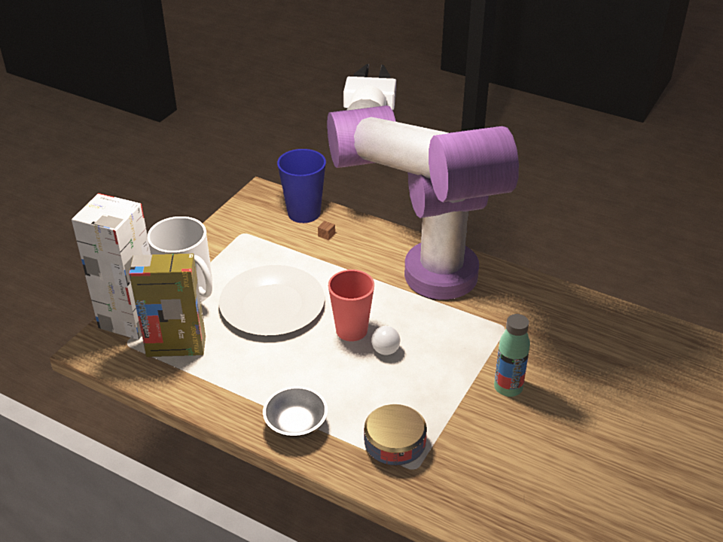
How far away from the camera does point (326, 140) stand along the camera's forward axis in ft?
10.673

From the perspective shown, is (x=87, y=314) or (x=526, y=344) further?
(x=87, y=314)

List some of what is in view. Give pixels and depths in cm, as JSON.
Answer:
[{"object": "block", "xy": [326, 230], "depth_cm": 162.7}, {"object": "bowl", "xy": [295, 412], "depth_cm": 133.5}]

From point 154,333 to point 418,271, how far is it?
1.400ft

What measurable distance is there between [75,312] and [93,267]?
1.275m

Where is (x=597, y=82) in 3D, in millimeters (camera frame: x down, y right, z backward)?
(-663, 830, -3333)

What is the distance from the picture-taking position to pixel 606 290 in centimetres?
265.6

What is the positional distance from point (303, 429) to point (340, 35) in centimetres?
280.9

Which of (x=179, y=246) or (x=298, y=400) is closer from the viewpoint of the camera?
(x=298, y=400)

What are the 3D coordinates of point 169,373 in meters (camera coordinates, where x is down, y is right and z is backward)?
(0.152, -0.283, -1.398)

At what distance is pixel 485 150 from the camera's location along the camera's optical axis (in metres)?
1.269

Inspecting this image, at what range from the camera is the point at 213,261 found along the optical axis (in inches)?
62.82

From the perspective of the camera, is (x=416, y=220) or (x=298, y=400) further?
(x=416, y=220)

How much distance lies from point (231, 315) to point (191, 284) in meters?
0.155

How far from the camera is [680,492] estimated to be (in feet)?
4.052

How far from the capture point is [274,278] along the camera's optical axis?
1549 mm

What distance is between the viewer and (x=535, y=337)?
145.6cm

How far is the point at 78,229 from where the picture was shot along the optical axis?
4.405 ft
